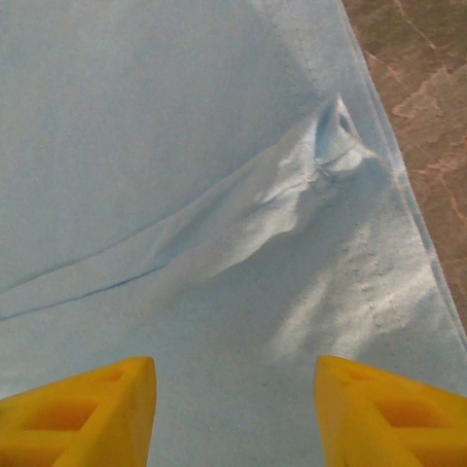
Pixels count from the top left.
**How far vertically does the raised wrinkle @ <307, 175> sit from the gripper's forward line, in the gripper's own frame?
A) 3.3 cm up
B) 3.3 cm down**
A

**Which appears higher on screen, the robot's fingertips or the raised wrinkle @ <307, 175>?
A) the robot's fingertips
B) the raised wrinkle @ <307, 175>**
B

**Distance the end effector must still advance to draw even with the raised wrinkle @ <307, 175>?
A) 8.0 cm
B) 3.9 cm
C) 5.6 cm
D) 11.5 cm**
C

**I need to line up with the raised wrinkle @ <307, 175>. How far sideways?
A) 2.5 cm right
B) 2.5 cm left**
A

